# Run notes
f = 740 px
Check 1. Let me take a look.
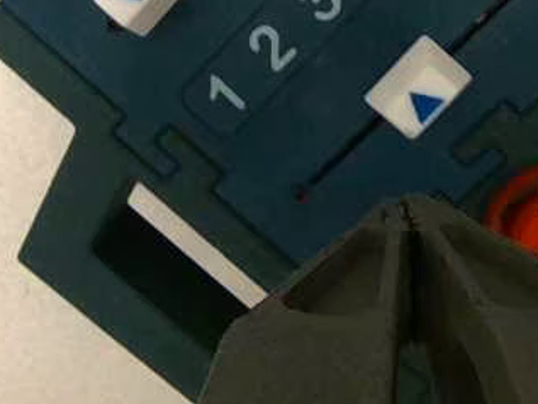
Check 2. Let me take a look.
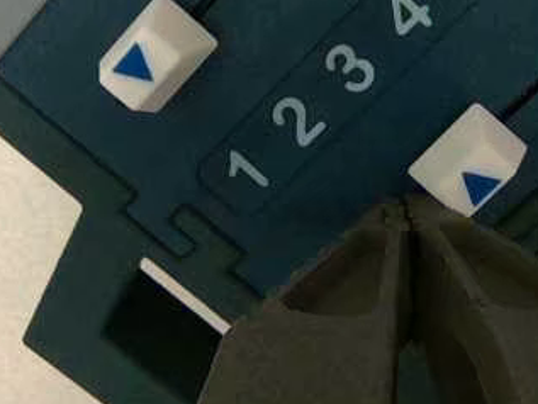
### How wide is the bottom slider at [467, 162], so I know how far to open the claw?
0.7 inches

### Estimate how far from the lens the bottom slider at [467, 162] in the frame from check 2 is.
5.2 inches

